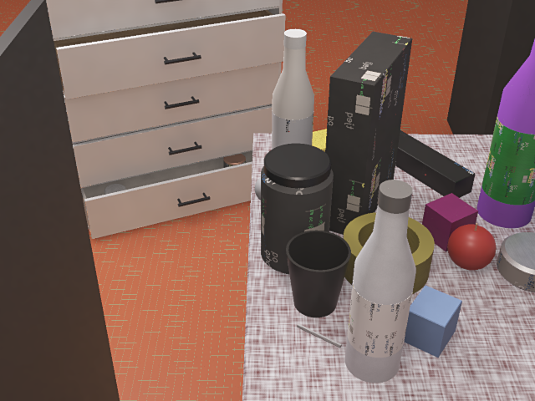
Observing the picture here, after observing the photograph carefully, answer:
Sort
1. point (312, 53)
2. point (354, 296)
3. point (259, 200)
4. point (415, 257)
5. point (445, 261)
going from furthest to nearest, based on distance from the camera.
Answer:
point (312, 53)
point (259, 200)
point (445, 261)
point (415, 257)
point (354, 296)

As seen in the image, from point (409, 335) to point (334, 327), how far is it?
0.086 metres

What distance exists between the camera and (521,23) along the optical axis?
2046mm

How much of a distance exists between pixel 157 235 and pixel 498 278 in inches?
55.48

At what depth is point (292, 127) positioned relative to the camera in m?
0.974

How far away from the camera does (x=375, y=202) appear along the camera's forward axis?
972mm

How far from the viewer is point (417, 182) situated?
1.047 metres

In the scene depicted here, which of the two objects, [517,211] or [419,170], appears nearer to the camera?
[517,211]

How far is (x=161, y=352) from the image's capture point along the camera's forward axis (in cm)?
173.8

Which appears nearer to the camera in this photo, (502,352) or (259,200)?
(502,352)

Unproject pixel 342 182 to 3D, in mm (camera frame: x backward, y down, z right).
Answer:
(-894, -23, 97)

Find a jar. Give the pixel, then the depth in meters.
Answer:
(292, 198), 0.798 meters

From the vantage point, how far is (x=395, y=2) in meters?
3.842

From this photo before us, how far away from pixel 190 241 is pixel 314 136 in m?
1.075

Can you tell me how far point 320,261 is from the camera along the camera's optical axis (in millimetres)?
832

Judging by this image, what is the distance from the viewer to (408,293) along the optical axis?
2.198 feet

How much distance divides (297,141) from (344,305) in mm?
269

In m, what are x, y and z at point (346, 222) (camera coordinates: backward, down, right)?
(-0.926, 0.030, 0.106)
